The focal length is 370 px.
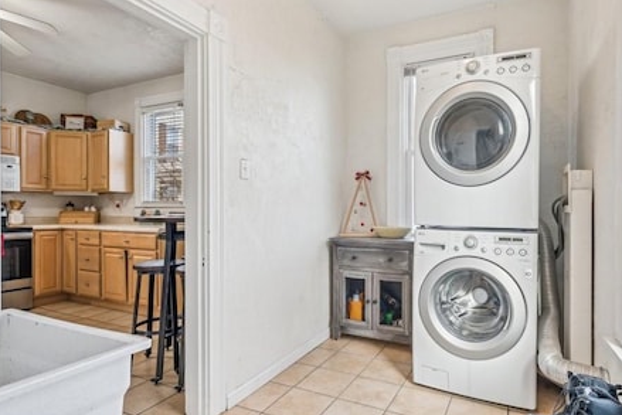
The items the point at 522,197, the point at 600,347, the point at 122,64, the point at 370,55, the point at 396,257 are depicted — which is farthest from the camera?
the point at 122,64

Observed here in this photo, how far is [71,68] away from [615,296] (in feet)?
16.5

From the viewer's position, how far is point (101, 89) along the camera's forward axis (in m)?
4.93

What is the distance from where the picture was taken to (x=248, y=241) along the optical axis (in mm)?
2152

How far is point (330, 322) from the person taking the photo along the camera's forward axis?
2995 millimetres

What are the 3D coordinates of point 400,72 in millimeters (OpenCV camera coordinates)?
(769, -1134, 3032)

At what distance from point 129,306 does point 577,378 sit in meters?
4.03

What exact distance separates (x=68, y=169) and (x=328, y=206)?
336 centimetres

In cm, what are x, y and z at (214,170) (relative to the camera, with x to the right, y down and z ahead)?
(-47, -18, 190)

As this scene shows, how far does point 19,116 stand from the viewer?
4.48 metres

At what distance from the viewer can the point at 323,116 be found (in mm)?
2972

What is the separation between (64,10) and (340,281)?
292 centimetres

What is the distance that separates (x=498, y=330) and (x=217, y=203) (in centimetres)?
166

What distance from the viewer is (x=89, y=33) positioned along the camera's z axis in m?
3.34

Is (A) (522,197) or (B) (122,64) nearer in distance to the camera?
(A) (522,197)

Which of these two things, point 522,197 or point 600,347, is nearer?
point 600,347

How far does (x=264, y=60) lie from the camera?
2.29 m

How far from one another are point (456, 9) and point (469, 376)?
2.64 metres

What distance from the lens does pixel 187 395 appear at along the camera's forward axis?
6.33ft

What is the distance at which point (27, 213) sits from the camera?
15.3 feet

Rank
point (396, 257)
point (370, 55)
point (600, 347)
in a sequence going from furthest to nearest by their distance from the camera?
1. point (370, 55)
2. point (396, 257)
3. point (600, 347)

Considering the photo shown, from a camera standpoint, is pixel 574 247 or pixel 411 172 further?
pixel 411 172

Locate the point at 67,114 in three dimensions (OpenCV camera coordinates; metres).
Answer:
(-2.96, -1.15, 4.89)
